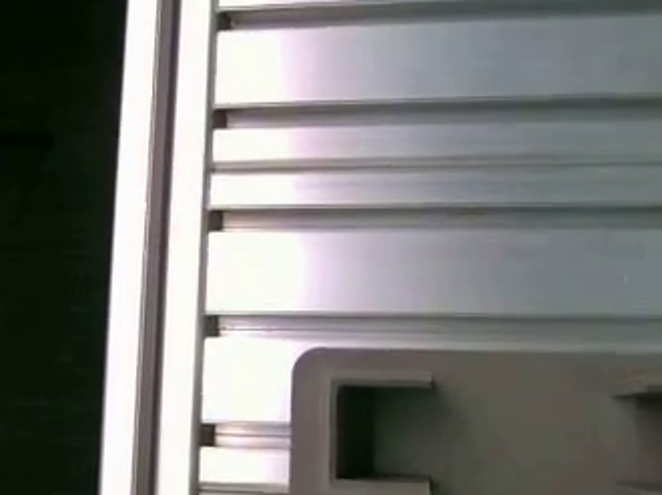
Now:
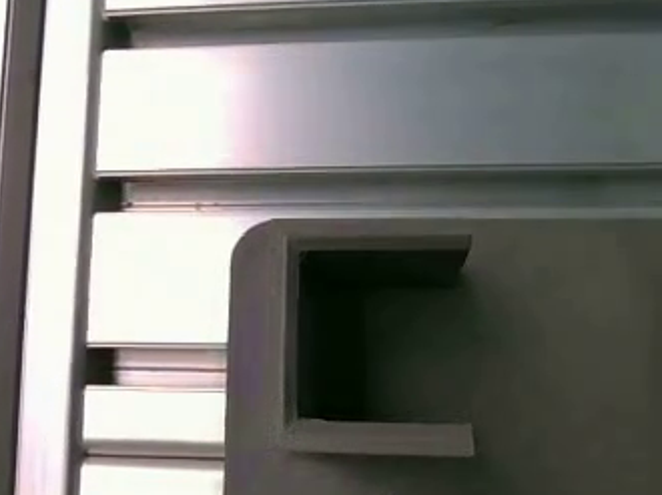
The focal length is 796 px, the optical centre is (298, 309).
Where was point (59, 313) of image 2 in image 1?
[182, 403]
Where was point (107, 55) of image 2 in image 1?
[211, 235]
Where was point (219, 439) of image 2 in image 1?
[285, 483]
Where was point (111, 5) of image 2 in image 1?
[213, 201]
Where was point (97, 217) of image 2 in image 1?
[206, 341]
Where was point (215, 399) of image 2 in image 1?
[282, 457]
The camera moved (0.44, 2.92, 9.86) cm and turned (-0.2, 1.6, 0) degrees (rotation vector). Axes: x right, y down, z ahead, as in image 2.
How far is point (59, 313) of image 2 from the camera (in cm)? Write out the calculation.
Same point in image 1: (182, 403)
Lens distortion: small
With the camera's turn undone = (182, 403) rotated by (0.2, -1.6, 0) degrees = (159, 401)
Shift in x = 159 - 59 = 100 px
Pixels from centre = 159 - 298 = -139 px
Depth = (focal length * move right - pixels from centre * move ahead) / shift = (796 * 0.44 - (-139) * 9.86) / 100 = (350.24 - (-1370.54)) / 100 = 1720.78 / 100 = 17.2 cm
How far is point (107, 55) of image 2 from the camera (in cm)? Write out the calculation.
Same point in image 1: (211, 235)
Lens distortion: small
With the camera's turn undone = (211, 235) rotated by (0.2, -1.6, 0) degrees = (188, 232)
Shift in y = 232 - 55 = 177 px
Pixels from centre = 232 - 309 = -77 px
Depth = (focal length * move down - pixels from centre * move ahead) / shift = (796 * 2.92 - (-77) * 9.86) / 177 = (2324.32 - (-759.22)) / 177 = 3083.54 / 177 = 17.4 cm
